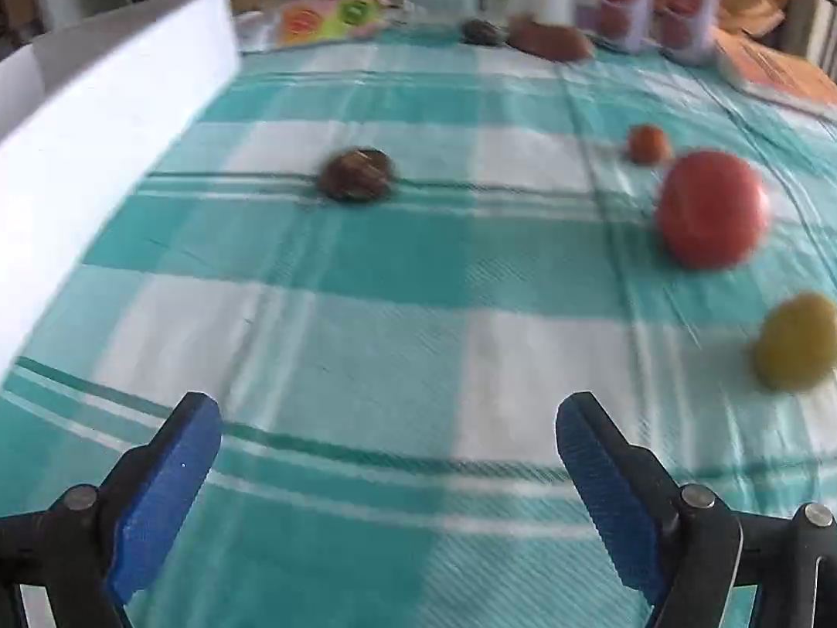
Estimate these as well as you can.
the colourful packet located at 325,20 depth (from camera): 48 cm
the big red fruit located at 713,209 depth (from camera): 19 cm
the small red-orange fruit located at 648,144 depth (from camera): 29 cm
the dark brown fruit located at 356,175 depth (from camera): 27 cm
